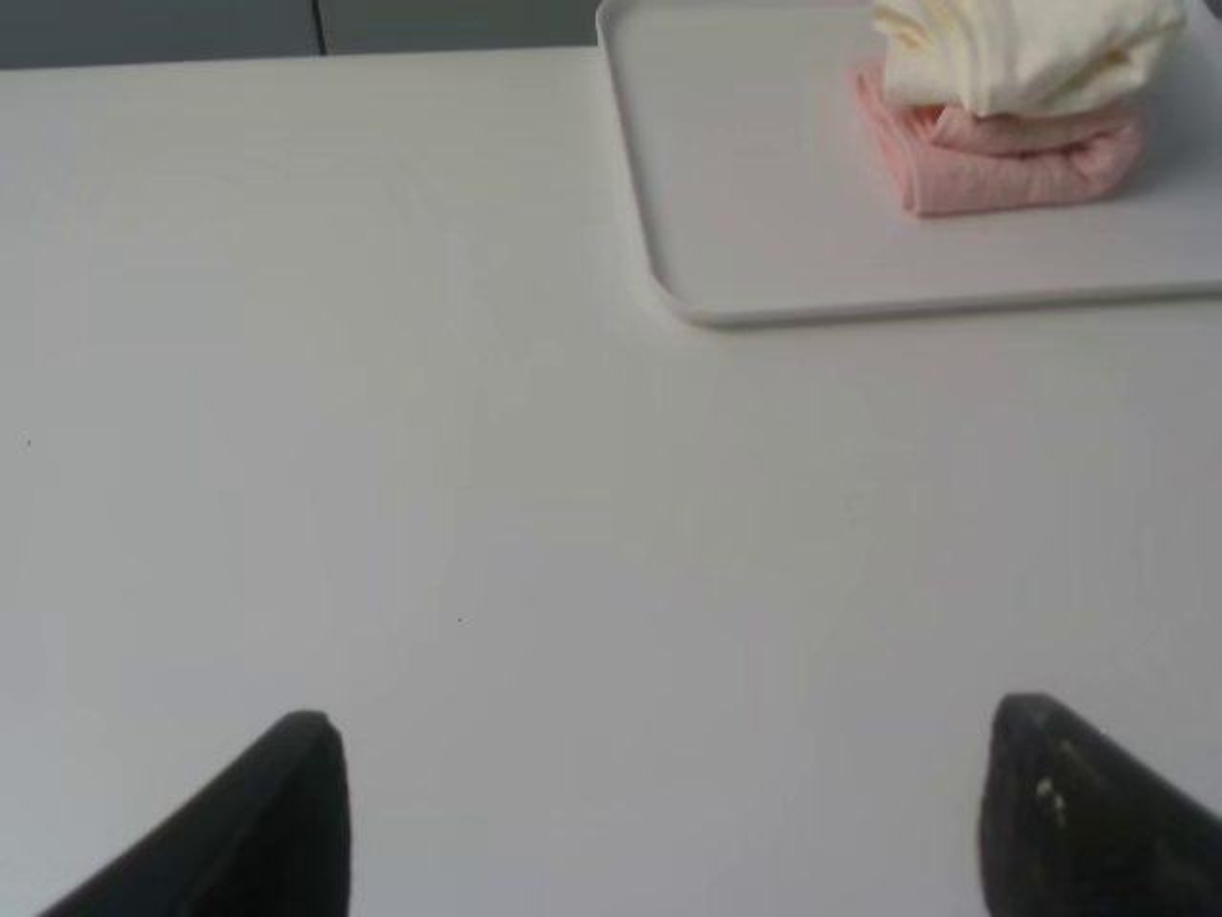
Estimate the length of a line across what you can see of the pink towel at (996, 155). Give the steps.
Physical size ≈ 12.9 cm
Edge pixels: (873, 135), (1123, 177)
Size in pixels = √((1123 - 873)² + (177 - 135)²) = 254 px
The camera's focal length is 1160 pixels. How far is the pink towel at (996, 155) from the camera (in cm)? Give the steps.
Distance from the camera = focal length · physical size / size in pixels = 1160 · 12.9 / 254 = 58.9 cm
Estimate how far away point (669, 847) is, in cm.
39.5
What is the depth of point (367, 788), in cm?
40.1
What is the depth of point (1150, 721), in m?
0.439
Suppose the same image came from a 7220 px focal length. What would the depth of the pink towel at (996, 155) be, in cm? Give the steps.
Distance from the camera = focal length · physical size / size in pixels = 7220 · 12.9 / 254 = 366.7 cm
